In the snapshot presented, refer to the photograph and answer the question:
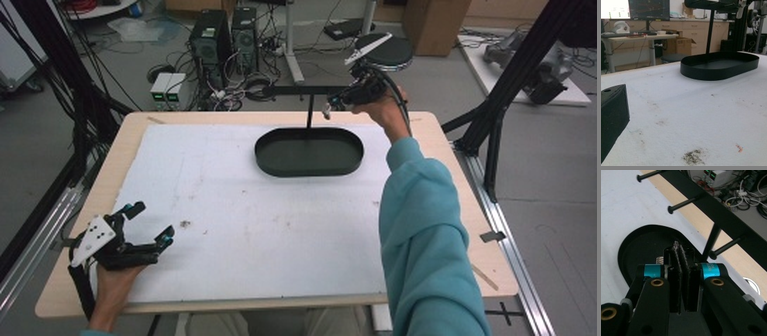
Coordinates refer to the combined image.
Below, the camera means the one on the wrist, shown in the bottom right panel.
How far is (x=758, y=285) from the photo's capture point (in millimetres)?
345

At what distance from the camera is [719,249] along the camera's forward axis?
143 millimetres

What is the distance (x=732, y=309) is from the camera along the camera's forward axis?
0.188ft

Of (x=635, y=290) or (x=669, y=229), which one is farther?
(x=669, y=229)

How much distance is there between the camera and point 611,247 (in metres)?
0.34

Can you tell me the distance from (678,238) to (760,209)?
127.3cm

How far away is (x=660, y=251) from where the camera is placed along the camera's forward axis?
0.34 metres

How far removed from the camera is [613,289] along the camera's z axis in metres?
0.29

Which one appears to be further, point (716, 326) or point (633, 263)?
point (633, 263)

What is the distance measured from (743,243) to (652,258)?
218 millimetres

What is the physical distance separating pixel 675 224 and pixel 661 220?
3.8 centimetres

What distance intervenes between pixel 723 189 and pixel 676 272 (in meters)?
1.57

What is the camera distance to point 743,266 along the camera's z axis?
36.4 cm

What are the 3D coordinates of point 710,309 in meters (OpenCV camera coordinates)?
(0.012, 0.026, 0.071)

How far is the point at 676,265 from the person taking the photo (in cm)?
9.1

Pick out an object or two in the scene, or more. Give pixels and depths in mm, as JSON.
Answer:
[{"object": "pegged bar", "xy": [736, 222], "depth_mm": 152}, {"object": "tray", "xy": [633, 244], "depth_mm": 342}]

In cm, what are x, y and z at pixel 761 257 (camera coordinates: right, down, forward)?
(7.0, 0.4, 15.0)

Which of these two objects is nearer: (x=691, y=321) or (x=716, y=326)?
(x=716, y=326)
